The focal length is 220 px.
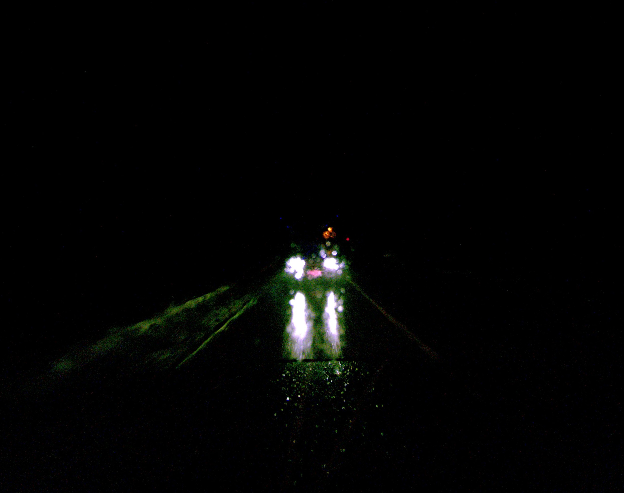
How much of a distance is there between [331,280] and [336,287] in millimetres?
1533

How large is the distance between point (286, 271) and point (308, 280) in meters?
5.10

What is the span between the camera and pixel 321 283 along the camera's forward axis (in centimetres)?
933

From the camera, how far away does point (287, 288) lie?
905 cm

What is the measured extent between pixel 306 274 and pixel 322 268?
105cm

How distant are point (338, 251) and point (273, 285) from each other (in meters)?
42.4

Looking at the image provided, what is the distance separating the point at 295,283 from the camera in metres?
10.0

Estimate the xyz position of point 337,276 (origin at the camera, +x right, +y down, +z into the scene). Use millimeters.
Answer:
(1317, 1495, 11765)

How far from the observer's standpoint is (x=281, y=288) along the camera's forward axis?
900 cm

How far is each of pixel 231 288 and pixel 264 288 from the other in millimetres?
1286

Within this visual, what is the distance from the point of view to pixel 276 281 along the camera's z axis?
414 inches

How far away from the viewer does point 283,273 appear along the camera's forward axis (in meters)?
13.3

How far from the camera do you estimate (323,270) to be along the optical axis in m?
10.0

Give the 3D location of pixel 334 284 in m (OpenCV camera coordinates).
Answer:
(0.97, 1.61, 9.83)

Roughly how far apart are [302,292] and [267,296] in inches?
50.5

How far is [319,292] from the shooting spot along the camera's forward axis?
808cm

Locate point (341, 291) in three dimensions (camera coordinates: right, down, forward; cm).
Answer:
(107, 158, 814)

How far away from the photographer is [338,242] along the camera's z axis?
67.6 meters
